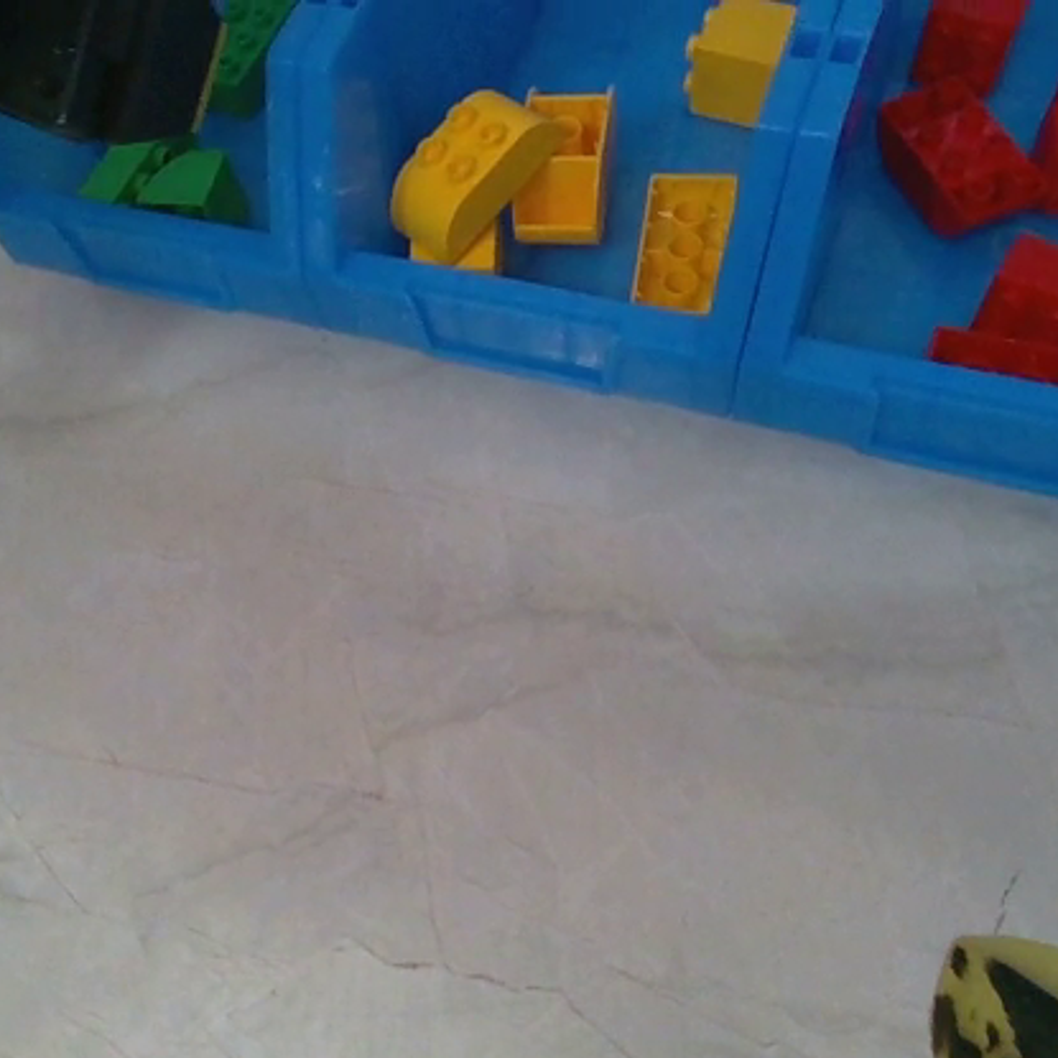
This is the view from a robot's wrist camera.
What is the longest dimension of the yellow brick near (493,141)? -> 60 millimeters
Could you tell me the width of the yellow brick near (493,141)? -> 36 millimeters
Tell me how far it is between the yellow brick near (493,141) and the orange lego near (562,205). -> 39 millimeters
